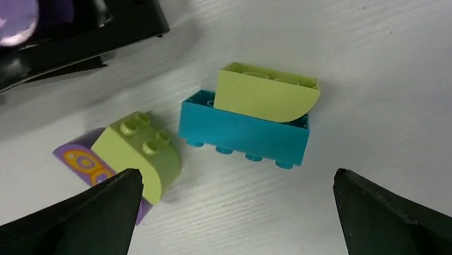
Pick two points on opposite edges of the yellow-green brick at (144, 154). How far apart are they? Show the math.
Actual size ≈ 4.7 cm
Edges: (111, 124), (173, 181)
Apparent size = √((173 - 111)² + (181 - 124)²) = 84 px
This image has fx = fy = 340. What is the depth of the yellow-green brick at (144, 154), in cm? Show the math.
Depth = focal length · actual size / apparent size = 340 · 4.7 / 84 = 19.0 cm
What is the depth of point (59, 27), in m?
0.179
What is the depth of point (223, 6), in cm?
17.8
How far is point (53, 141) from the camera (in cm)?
22.3
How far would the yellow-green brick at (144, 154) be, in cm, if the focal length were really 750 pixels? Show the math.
Depth = focal length · actual size / apparent size = 750 · 4.7 / 84 = 42.0 cm
